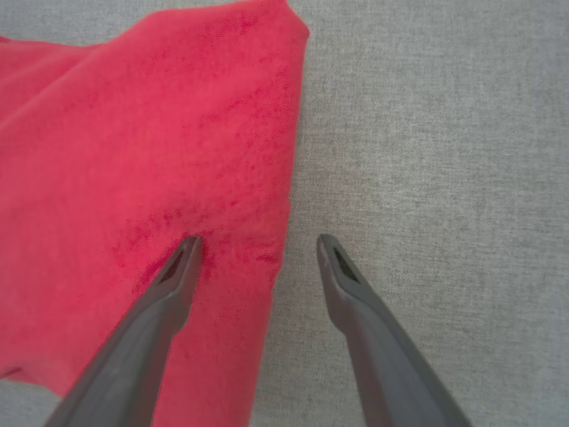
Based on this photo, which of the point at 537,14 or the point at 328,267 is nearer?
the point at 328,267

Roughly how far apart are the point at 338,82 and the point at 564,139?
95 mm

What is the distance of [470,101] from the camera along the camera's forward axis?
127 millimetres

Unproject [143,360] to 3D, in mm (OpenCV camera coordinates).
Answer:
(-32, 33, 61)

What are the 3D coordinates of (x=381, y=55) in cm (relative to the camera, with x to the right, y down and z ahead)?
(4.2, -7.0, 13.5)

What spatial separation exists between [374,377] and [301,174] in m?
0.086

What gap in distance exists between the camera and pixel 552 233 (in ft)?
0.382

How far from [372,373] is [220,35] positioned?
0.120 meters

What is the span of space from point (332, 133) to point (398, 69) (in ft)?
0.132

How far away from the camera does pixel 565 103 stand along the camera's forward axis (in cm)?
12.4

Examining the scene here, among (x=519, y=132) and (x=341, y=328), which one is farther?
(x=519, y=132)

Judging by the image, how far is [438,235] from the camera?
12.0 cm

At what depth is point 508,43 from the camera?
131 mm

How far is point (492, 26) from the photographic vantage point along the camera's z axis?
0.133m

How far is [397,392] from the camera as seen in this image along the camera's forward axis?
5.7 cm

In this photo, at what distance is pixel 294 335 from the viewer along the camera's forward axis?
0.396 ft

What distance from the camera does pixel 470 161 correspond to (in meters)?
0.123

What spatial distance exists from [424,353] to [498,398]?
0.033m

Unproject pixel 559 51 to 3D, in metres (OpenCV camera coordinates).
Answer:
(0.118, -0.069, 0.129)

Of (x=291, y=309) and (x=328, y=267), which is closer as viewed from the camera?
(x=328, y=267)

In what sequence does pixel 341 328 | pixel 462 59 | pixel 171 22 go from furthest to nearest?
pixel 462 59 > pixel 171 22 > pixel 341 328

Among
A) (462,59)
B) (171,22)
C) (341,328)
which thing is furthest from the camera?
(462,59)

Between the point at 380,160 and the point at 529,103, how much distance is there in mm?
65
